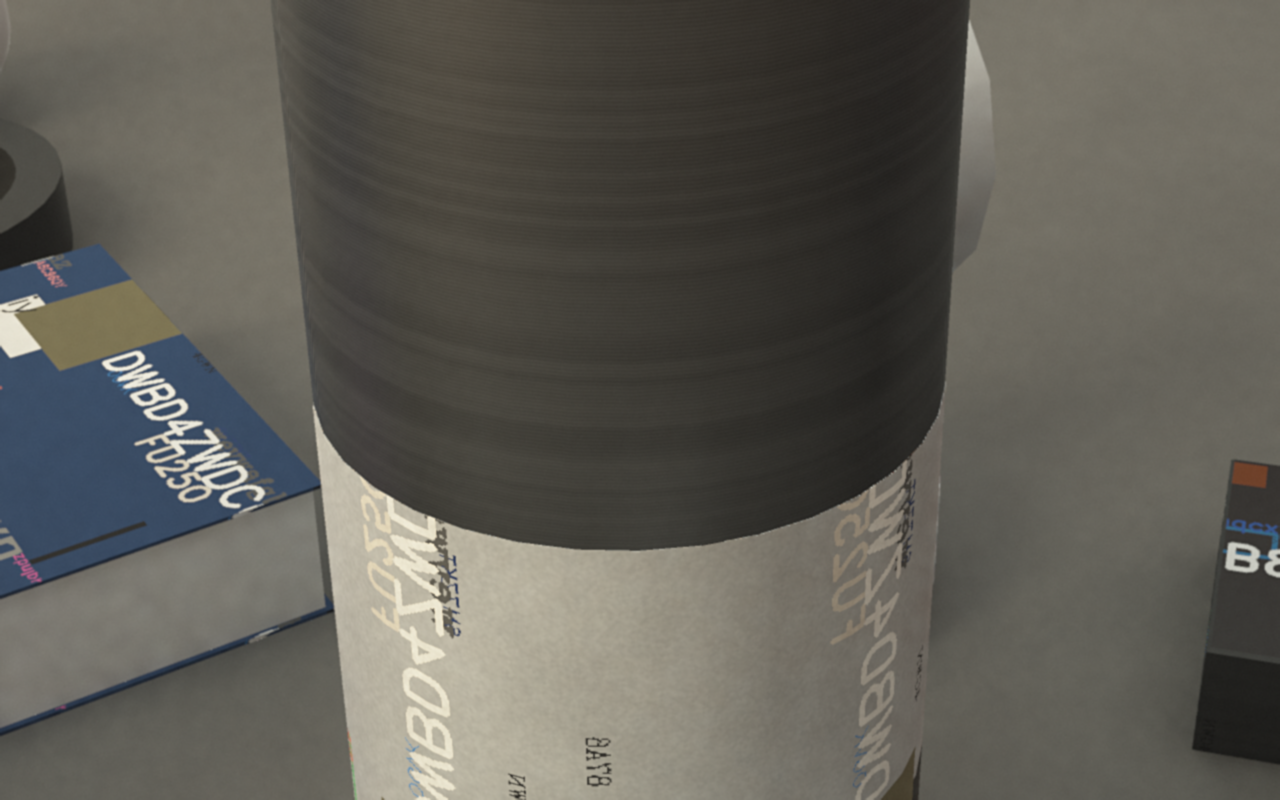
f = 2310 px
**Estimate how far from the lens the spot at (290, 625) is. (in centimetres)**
52.6

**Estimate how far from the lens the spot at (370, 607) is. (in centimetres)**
31.3

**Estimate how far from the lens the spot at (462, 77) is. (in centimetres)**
25.6

